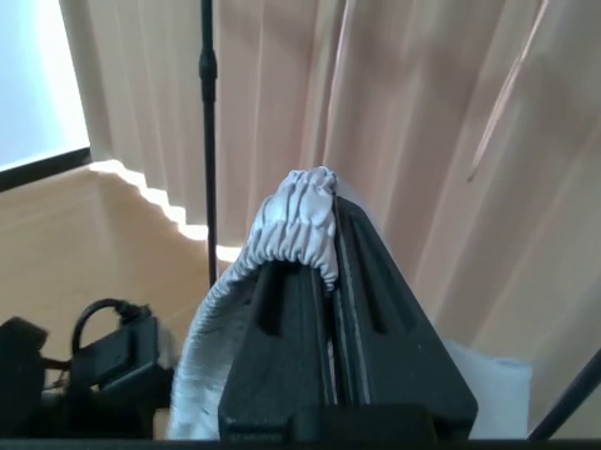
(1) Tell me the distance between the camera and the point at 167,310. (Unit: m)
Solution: 1.198 metres
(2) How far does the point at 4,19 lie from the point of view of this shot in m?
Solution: 1.422 metres
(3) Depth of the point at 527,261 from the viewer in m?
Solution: 0.776 metres
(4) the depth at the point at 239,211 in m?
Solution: 1.219 metres
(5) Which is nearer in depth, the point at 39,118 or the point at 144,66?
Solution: The point at 144,66
